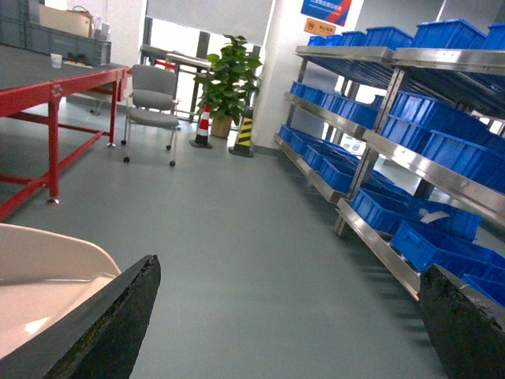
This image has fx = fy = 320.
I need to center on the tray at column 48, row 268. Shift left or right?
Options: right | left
left
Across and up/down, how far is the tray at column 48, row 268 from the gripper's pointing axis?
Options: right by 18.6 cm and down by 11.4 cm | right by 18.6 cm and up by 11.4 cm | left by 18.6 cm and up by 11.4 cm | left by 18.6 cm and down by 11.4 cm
left by 18.6 cm and down by 11.4 cm
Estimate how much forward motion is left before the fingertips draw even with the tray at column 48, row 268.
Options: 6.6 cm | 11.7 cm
11.7 cm
